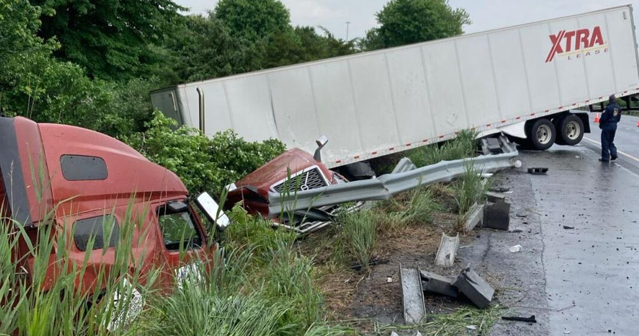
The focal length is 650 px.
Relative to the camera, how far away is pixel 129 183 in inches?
230

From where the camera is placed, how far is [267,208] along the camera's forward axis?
8.40 metres

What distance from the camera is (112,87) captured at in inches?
957

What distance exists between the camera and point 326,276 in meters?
6.23

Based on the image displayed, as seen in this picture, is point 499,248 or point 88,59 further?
point 88,59

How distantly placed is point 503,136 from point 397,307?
1444 centimetres

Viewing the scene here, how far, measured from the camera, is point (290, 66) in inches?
623

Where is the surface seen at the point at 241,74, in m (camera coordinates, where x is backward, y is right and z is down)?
(-14.82, -1.77, -2.10)

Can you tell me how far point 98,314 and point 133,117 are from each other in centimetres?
1525

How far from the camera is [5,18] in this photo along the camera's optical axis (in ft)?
46.3

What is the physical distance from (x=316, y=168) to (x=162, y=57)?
1128 inches

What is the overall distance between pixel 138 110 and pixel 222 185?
317 inches

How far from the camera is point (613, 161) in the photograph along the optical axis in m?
17.5

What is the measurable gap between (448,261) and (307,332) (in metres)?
2.95

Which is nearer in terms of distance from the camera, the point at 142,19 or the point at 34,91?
the point at 34,91

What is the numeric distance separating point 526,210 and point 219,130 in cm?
701

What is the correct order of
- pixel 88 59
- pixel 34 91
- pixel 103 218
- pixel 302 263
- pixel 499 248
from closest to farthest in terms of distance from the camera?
1. pixel 103 218
2. pixel 302 263
3. pixel 499 248
4. pixel 34 91
5. pixel 88 59

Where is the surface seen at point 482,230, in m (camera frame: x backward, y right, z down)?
(-8.48, 2.14, 0.81)

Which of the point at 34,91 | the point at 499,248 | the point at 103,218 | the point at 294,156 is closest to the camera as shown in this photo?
the point at 103,218

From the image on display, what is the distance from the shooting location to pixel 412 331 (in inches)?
192

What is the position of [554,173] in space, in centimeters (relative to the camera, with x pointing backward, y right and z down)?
(-1496, 544, 13)

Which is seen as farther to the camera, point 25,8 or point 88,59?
point 88,59

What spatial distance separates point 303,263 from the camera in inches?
199
